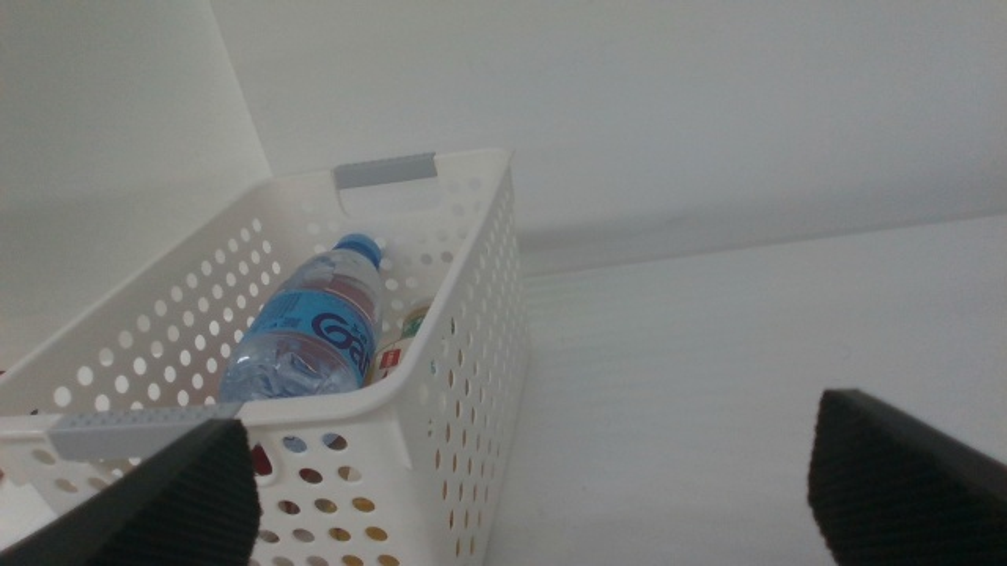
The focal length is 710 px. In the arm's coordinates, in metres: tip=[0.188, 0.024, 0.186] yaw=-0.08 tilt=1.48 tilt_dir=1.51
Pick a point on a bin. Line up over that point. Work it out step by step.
Bin: pixel (472, 315)
Going straight down, the gripper lands: below the image
Error right in the image ≈ -0.030 m
Error up in the image ≈ 0.180 m
Image right, in the arm's axes = (cos(yaw), sin(yaw)) = (cos(-0.08), sin(-0.08)) = (0.997, -0.080)
Image up, in the arm's axes = (-sin(yaw), cos(yaw)) = (0.080, 0.997)
Move = error right × image right + error up × image up = -0.030 × (0.997, -0.080) + 0.180 × (0.080, 0.997) = (-0.016, 0.182) m
Goal = tip + move = (0.188, 0.024) + (-0.016, 0.182) = (0.172, 0.206) m
Distance to move = √((-0.016)² + 0.182²) = 0.183 m
Lined up before the move (within 0.02 m)? 0.183 ≥ 0.02, so no
